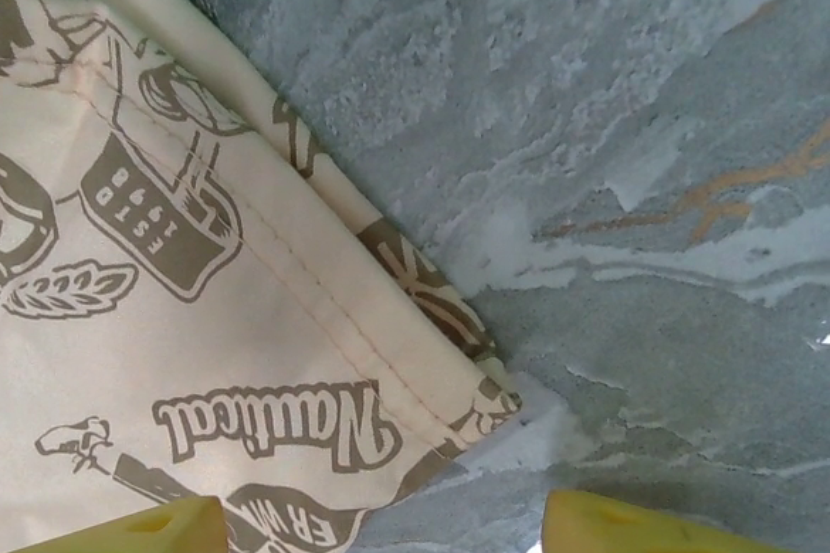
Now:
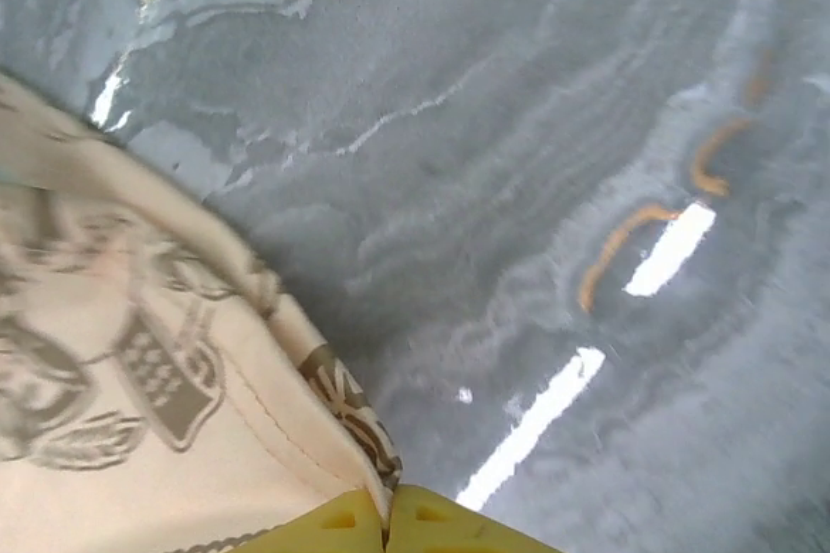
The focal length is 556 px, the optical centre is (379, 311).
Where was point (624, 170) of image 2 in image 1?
out of view
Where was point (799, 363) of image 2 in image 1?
out of view
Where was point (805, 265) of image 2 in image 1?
out of view
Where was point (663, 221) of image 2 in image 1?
out of view
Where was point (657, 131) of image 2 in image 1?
out of view
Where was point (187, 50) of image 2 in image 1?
[585, 308]
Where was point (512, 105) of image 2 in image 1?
out of view
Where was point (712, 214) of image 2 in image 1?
out of view
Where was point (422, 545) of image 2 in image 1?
on the gripper
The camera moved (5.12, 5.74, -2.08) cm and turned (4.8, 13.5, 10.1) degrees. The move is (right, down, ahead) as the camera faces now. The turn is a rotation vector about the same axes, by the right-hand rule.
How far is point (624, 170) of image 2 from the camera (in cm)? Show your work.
Same point in image 1: out of view, so can't triangulate
Depth by eye ≈ 11.1 cm
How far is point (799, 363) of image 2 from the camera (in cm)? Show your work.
Same point in image 1: out of view, so can't triangulate
Depth by eye ≈ 11.7 cm
